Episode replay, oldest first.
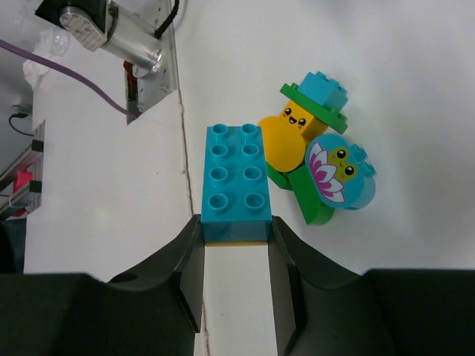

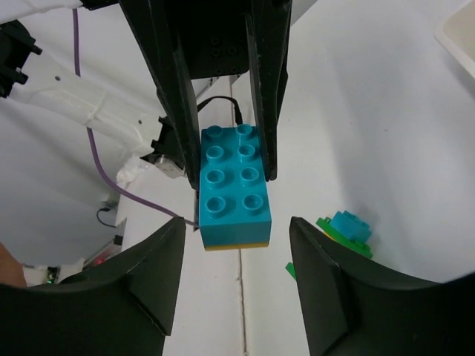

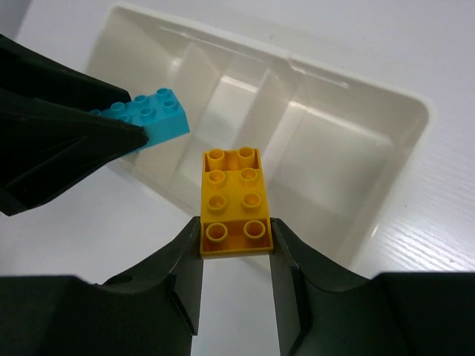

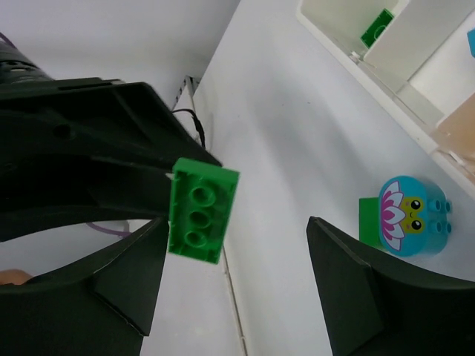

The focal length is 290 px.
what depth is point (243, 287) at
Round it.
Roughly 44 cm.
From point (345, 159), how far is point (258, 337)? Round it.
Around 27 cm, point to point.
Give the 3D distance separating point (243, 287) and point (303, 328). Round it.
roughly 13 cm
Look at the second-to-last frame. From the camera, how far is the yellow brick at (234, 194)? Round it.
Roughly 14 cm.
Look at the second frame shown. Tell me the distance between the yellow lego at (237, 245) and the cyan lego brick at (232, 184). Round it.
About 3 cm apart.
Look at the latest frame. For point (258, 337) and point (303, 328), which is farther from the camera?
Looks like point (258, 337).
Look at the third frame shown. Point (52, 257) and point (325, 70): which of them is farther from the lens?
That's point (52, 257).
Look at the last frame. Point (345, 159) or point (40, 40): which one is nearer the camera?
Point (345, 159), it seems.
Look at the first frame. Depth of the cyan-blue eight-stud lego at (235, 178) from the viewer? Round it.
That's 14 cm.
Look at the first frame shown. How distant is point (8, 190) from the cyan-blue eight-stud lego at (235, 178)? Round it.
Just about 101 cm.
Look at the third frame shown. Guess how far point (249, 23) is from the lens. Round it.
32 cm or so.
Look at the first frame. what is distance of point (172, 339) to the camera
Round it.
It's about 7 cm away.
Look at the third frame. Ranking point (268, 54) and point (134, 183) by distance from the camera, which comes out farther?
Point (134, 183) lies farther out.
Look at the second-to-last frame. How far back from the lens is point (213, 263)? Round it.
Close to 31 cm.
